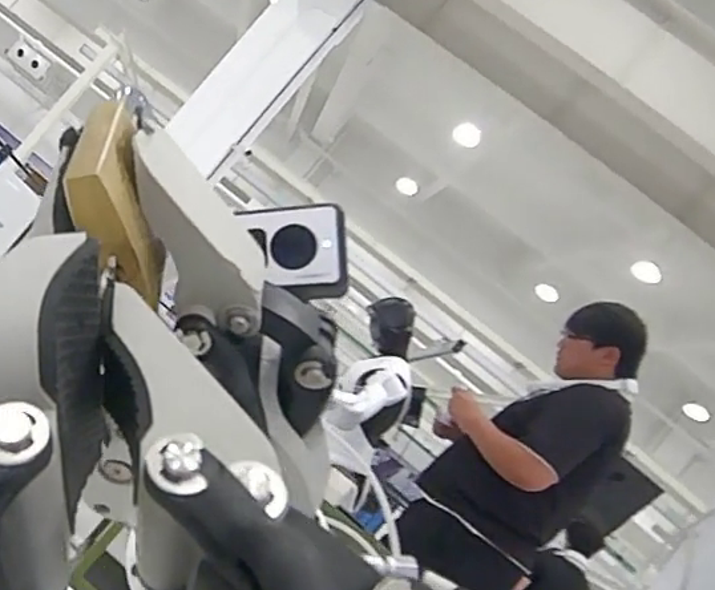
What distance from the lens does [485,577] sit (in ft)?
5.588

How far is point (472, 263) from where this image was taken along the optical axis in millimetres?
7511

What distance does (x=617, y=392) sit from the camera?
1.783 meters

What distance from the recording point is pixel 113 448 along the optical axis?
133 mm

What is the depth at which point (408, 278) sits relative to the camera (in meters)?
7.296

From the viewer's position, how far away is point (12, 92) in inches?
233.66

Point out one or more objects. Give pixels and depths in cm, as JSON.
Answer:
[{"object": "lock", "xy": [102, 184], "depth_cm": 13.9}]

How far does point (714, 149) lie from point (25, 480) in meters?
6.841

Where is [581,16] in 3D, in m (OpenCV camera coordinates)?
(1.777, -2.280, 6.028)

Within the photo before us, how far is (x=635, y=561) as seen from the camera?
740.2cm

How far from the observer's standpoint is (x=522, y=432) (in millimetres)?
1777

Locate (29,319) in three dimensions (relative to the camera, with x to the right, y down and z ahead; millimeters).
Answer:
(-53, 4, 98)
